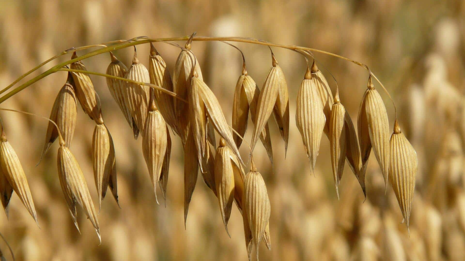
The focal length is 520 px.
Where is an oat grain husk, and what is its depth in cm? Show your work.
Position in the image: (402, 170)
Opposite edges: (396, 119), (407, 227)
Apparent span = sqrt((407 - 396)^2 + (227 - 119)^2) = 109 px
Physical span ≈ 2.4 cm
Distance from the camera = focal length * physical span / apparent span = 520 * 2.4 / 109 = 11.4 cm
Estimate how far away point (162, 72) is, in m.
0.112
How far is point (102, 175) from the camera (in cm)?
11.3
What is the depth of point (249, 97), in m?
0.117
